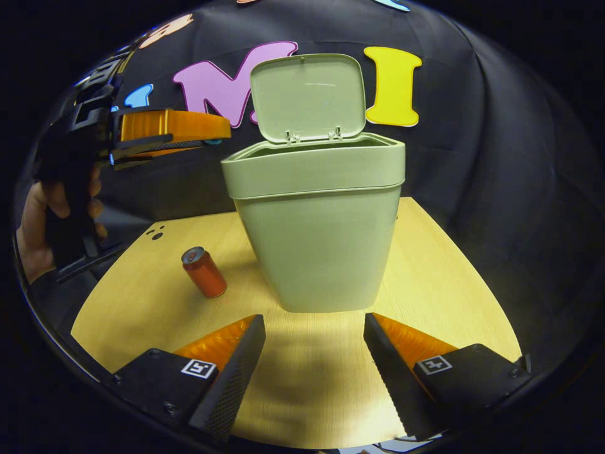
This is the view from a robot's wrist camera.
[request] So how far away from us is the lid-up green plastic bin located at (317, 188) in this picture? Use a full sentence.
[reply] The distance between the lens and the lid-up green plastic bin located at (317, 188) is 178 mm.
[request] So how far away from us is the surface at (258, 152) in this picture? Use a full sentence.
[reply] The distance between the lens and the surface at (258, 152) is 307 mm.
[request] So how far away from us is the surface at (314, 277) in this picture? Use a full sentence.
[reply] The distance between the lens and the surface at (314, 277) is 254 mm.
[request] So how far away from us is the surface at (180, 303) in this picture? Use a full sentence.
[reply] The distance between the lens and the surface at (180, 303) is 363 mm.
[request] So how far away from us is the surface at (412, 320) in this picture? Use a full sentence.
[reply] The distance between the lens and the surface at (412, 320) is 258 mm.
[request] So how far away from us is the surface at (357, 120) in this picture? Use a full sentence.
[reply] The distance between the lens and the surface at (357, 120) is 300 mm.
